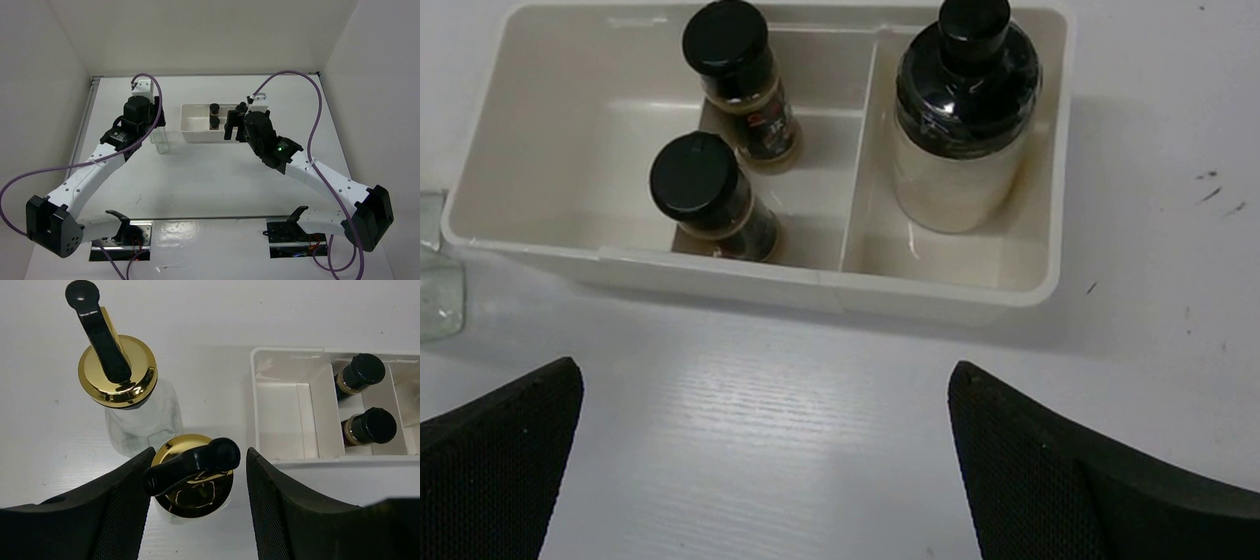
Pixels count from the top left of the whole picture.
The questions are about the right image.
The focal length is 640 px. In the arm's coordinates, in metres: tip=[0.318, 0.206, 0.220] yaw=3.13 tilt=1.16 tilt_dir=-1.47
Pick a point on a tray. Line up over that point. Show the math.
Tray: at (741, 269)
Going straight down, the gripper lands at: (871, 431)
Gap right in the picture ≈ -0.044 m
Gap up in the picture ≈ 0.063 m
Picture right, in the arm's axes = (cos(yaw), sin(yaw)) = (cos(3.13), sin(3.13)) = (-1.000, 0.012)
Picture up, in the arm's axes = (-sin(yaw), cos(yaw)) = (-0.012, -1.000)
Move = gap right × picture right + gap up × picture up = -0.044 × (-1.000, 0.012) + 0.063 × (-0.012, -1.000) = (0.043, -0.064) m
Target = tip + move = (0.318, 0.206) + (0.043, -0.064) = (0.361, 0.142) m
Distance to move = √(0.043² + (-0.064)²) = 0.077 m
Already lined up (within 0.02 m)? 0.077 ≥ 0.02, so no
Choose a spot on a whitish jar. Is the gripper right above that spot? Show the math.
Whitish jar: at (967, 113)
Going straight down, the gripper lands at: (871, 431)
Gap right in the picture ≈ 0.056 m
Gap up in the picture ≈ 0.114 m
Picture right, in the arm's axes = (cos(yaw), sin(yaw)) = (cos(3.13), sin(3.13)) = (-1.000, 0.012)
Picture up, in the arm's axes = (-sin(yaw), cos(yaw)) = (-0.012, -1.000)
Move = gap right × picture right + gap up × picture up = 0.056 × (-1.000, 0.012) + 0.114 × (-0.012, -1.000) = (-0.057, -0.113) m
Target = tip + move = (0.318, 0.206) + (-0.057, -0.113) = (0.261, 0.093) m
Distance to move = √((-0.057)² + (-0.113)²) = 0.127 m
Lined up (within 0.02 m)? 0.127 ≥ 0.02, so no
